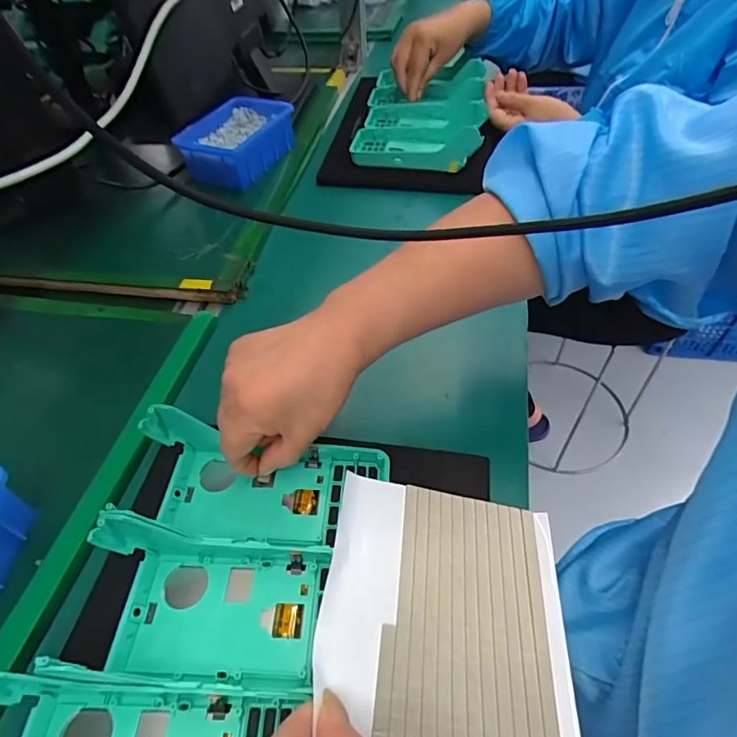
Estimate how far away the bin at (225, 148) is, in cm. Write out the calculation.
Endpoints: (171, 141), (294, 141)
Real span ≈ 16.3 cm
Span in pixels = 294 - 171 = 123 px
Focal length ≈ 480 px
Depth = focal length * real span / span in pixels = 480 * 16.3 / 123 = 63.6 cm
